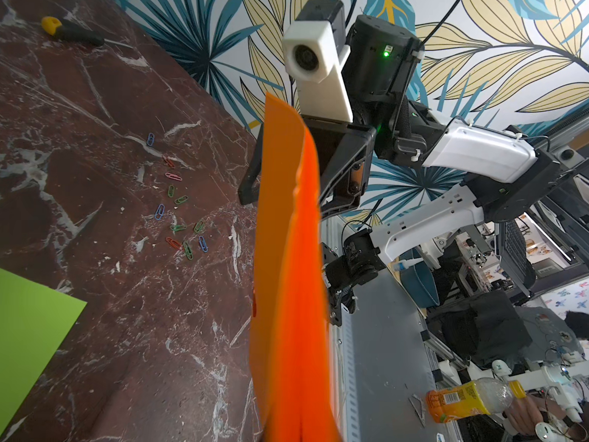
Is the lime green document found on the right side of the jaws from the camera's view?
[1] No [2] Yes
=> 1
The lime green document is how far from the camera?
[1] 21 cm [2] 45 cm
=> 1
